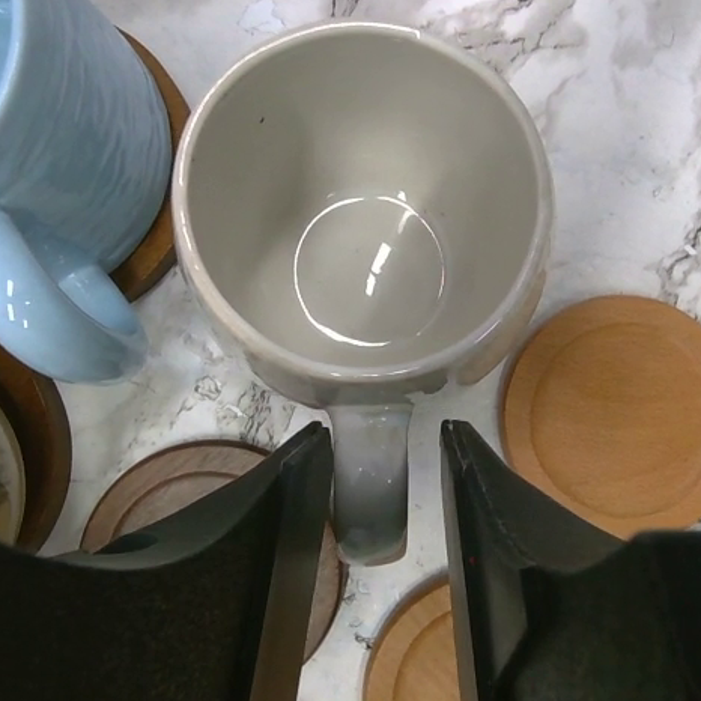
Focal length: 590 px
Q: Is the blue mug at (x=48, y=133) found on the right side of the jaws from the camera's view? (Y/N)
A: N.
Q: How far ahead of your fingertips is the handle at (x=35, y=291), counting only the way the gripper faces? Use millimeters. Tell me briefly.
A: Roughly 12 mm ahead of the tips.
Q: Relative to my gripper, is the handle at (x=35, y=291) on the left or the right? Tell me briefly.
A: The handle at (x=35, y=291)? left.
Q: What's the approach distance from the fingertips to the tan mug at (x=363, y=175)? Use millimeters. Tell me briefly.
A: 67 mm or so.
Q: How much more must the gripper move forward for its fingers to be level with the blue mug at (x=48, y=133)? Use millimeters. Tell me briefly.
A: Around 43 mm forward.
